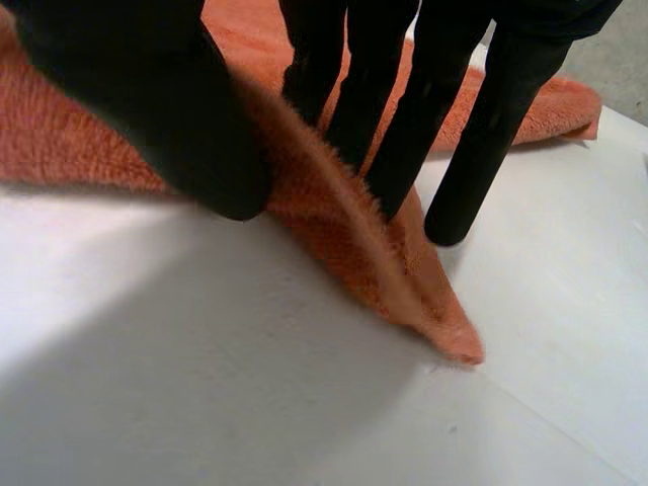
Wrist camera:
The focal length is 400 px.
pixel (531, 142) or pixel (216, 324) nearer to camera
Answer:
pixel (216, 324)
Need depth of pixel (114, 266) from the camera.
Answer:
around 10.4cm
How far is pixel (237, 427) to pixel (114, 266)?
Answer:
around 5.2cm
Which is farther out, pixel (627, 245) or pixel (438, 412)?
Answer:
pixel (627, 245)
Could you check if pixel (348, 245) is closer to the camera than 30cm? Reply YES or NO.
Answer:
YES
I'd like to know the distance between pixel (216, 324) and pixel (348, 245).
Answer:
around 4.6cm
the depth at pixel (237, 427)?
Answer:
around 8.5cm
